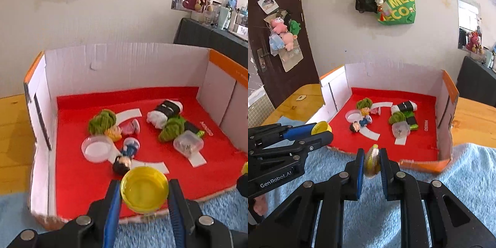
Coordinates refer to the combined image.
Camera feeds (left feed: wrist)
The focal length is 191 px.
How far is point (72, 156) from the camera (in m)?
0.231
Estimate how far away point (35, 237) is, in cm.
6.2
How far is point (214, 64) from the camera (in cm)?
29.5
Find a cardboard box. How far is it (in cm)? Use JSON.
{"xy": [125, 66], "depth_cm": 28.5}
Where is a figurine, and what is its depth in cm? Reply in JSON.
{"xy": [126, 158], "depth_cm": 21.1}
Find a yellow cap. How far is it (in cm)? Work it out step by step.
Location: (144, 188)
Edges: (143, 166), (146, 214)
Span in the image = √((146 - 143)² + (214 - 166)²) = 48 px
Physical span ≈ 3.0 cm
Distance = focal length · physical span / span in the image = 191 · 3.0 / 48 = 11.9 cm
